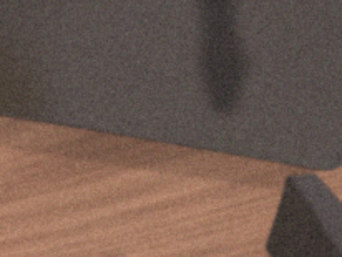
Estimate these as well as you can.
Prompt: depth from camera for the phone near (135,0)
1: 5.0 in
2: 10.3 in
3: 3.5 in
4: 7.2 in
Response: 3: 3.5 in

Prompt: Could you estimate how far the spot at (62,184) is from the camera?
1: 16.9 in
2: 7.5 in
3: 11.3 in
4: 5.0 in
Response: 4: 5.0 in

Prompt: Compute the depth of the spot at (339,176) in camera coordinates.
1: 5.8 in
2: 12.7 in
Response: 1: 5.8 in

